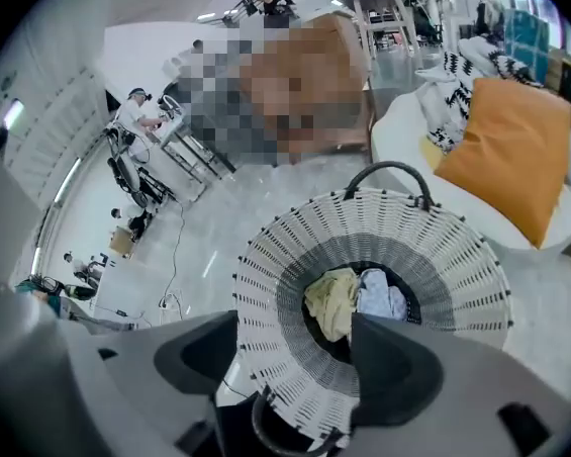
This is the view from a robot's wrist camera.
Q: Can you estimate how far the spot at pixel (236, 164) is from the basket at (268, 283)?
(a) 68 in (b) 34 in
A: (a)
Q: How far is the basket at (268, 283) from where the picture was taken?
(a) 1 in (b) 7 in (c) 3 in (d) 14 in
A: (d)
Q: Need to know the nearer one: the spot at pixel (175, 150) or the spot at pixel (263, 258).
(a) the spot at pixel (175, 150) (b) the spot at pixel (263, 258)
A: (b)
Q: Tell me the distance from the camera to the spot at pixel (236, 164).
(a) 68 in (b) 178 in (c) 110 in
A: (a)
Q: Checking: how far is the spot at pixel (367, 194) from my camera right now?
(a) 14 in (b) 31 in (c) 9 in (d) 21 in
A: (c)
